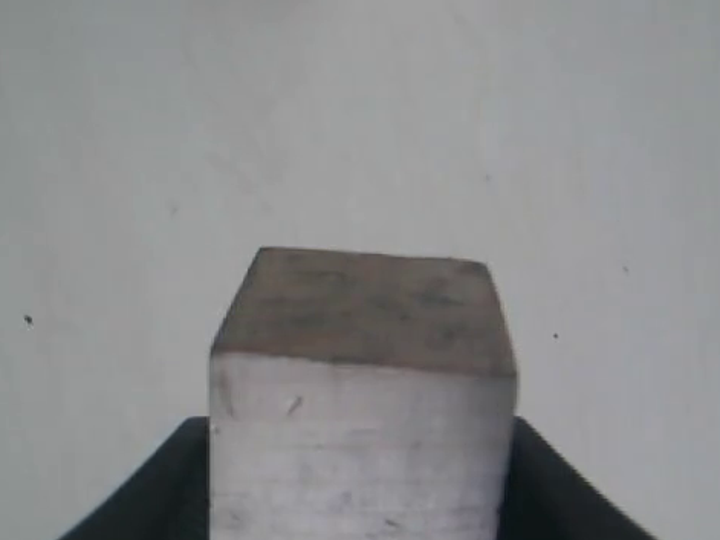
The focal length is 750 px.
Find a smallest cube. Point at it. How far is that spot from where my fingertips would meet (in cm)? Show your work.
Where the fingertips would meet: at (346, 465), depth ≈ 12.0 cm
Smallest cube: at (360, 433), depth ≈ 9.2 cm
Ahead = object depth - fingertip depth = 9.2 - 12.0 = -2.8 cm
Right of the fingertips ≈ 0.2 cm
Down from the fingertips ≈ -1.1 cm
Distance = √(ahead² + right² + down²) = √((-2.8)² + 0.2² + (-1.1)²) = 3.0 cm
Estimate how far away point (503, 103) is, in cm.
23.1
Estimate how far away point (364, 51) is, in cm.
22.7
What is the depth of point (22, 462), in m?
0.255
